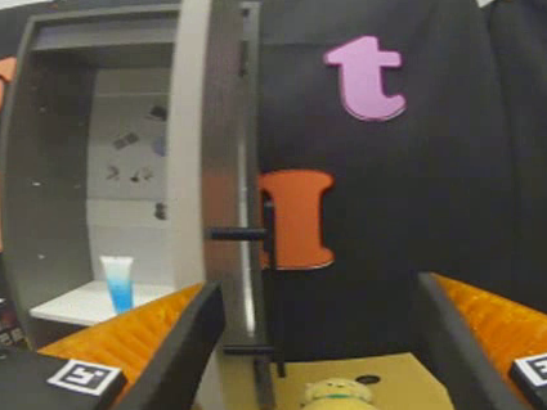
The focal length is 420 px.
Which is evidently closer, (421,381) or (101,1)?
(421,381)

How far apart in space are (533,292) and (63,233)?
1.168 meters

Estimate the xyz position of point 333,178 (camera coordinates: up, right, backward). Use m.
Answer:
(0.077, 0.151, -1.051)

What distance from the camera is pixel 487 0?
1189mm

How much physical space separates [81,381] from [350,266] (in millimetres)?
997

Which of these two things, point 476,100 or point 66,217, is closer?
point 66,217

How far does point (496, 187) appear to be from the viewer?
104.2 centimetres

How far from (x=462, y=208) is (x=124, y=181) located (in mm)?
850

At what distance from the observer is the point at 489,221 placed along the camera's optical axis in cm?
103.7

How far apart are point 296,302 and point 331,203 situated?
0.993 feet

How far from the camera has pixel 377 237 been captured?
3.422 ft

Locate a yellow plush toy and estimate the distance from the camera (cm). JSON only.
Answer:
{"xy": [339, 406], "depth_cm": 66.6}

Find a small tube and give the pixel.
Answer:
(117, 283)

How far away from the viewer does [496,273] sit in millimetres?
1026

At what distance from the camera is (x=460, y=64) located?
3.528 ft

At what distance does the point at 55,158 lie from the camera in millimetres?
748

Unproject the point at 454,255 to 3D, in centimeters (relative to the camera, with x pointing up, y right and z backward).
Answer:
(-16.5, 46.9, -103.3)

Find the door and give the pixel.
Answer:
[203, 178]

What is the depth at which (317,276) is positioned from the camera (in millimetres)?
1045
